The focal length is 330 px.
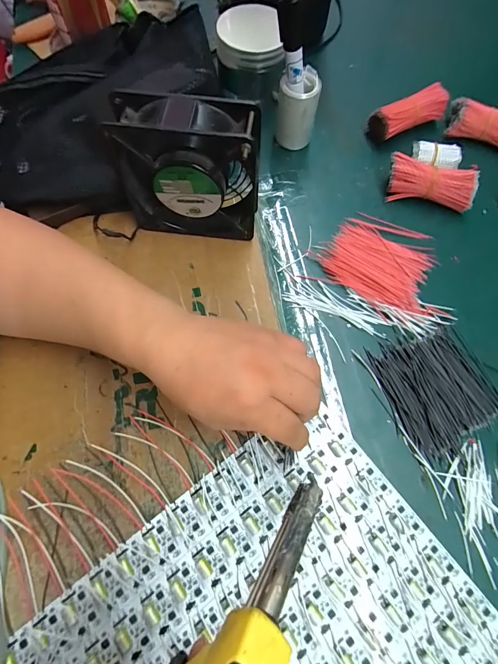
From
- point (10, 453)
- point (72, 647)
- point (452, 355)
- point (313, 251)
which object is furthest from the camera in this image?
point (313, 251)

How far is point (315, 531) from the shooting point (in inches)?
10.22

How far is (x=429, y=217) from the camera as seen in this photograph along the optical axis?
364 mm

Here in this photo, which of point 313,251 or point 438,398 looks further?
point 313,251

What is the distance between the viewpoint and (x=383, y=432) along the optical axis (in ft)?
0.948

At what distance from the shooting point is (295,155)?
39.5 cm

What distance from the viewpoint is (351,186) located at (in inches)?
14.58

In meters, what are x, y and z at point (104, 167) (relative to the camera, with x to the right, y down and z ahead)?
(-0.141, -0.161, 0.325)

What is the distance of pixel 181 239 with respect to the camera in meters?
0.351

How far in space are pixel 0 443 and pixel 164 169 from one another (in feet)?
0.866

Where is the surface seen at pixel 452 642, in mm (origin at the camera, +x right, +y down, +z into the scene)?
(144, 219, 236)

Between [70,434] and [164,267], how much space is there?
0.176 metres

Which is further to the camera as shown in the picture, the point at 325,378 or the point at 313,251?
the point at 313,251

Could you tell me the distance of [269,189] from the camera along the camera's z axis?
0.377 m

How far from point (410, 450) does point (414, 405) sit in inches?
1.49

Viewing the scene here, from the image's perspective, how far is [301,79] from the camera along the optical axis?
1.083 feet

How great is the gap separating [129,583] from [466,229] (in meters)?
0.447

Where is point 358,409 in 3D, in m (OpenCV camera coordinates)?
(0.096, 0.069, 0.295)

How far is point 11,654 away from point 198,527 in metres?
0.146

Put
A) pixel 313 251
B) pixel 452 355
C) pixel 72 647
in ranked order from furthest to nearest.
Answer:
pixel 313 251 → pixel 452 355 → pixel 72 647

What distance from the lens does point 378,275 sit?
0.328 metres

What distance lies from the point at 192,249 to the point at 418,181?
0.803 ft

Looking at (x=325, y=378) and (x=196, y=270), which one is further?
(x=196, y=270)
